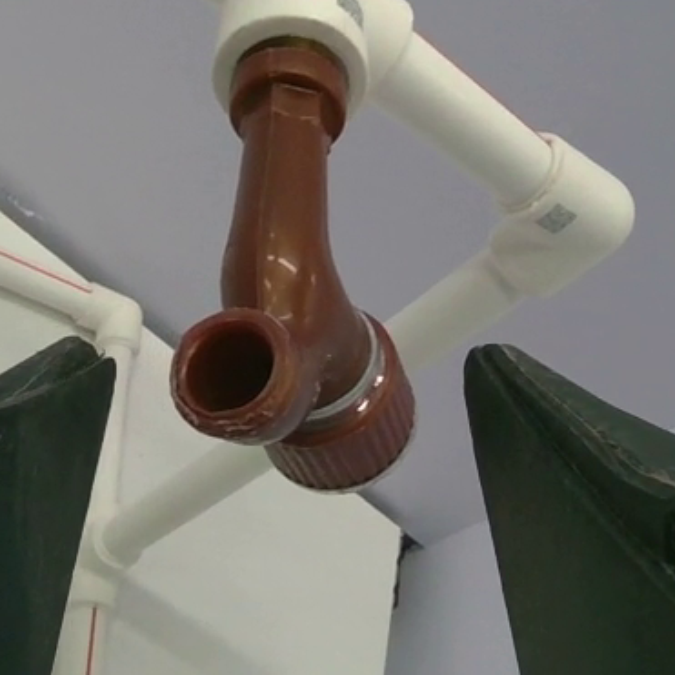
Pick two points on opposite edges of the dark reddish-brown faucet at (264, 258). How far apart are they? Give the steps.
Actual size ≈ 8.9 cm
Opposite edges: (230, 94), (312, 488)
Size in the image = √((312 − 230)² + (488 − 94)²) = 402 px
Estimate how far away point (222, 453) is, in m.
0.39
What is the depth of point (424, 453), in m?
0.68
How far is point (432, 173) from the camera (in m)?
0.53
